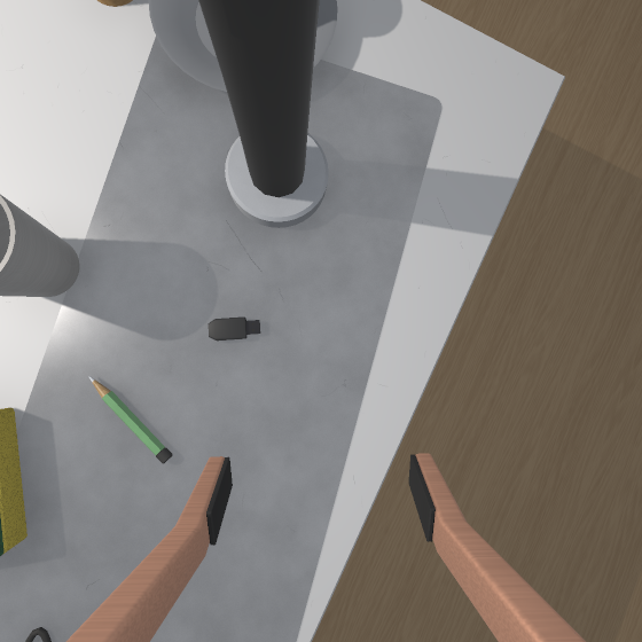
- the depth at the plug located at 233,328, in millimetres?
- roughly 339 mm
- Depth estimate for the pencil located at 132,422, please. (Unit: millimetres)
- roughly 327 mm
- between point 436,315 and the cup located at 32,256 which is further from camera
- point 436,315
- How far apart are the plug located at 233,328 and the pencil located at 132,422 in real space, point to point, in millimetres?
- roughly 113 mm
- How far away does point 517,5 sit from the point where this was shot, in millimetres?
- roughly 1310 mm
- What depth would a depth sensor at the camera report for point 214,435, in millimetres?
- roughly 340 mm
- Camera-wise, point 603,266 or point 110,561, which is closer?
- point 110,561
